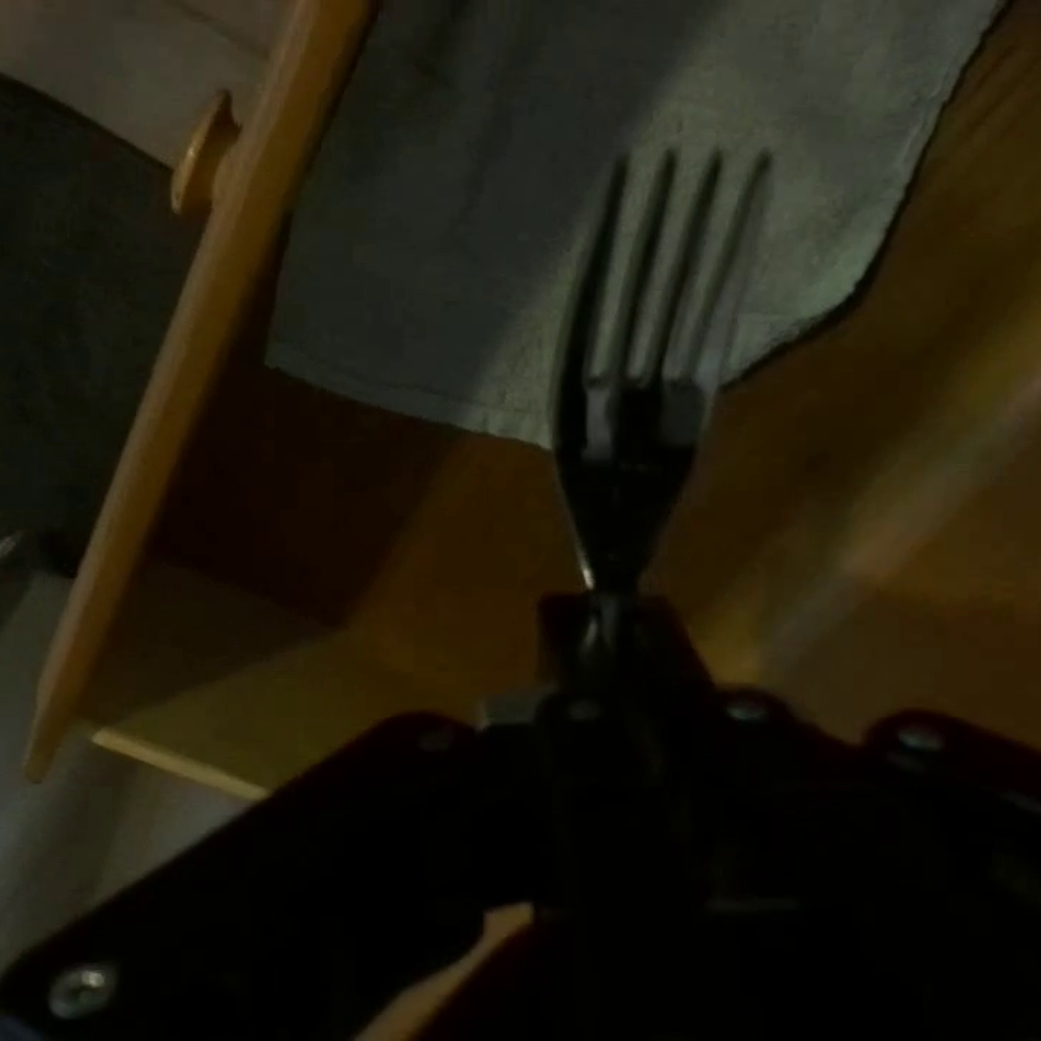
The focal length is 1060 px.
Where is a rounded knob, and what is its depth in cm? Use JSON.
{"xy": [203, 152], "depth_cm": 35.5}
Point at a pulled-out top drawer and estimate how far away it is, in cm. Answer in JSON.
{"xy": [146, 434], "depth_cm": 35.8}
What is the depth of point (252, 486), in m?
0.539
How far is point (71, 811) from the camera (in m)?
1.116
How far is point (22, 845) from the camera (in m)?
1.047
